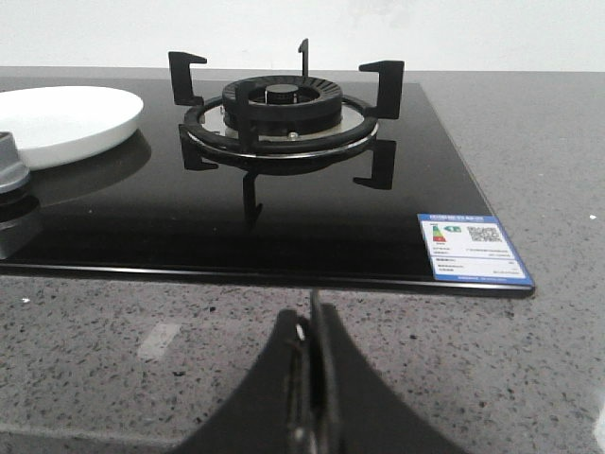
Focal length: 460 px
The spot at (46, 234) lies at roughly 27.2 cm from the camera.
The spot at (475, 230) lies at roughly 26.9 cm from the camera.
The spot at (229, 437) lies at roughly 6.5 cm from the camera.
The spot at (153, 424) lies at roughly 16.9 cm from the camera.
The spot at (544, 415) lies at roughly 17.2 cm from the camera.
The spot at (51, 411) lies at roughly 17.3 cm from the camera.
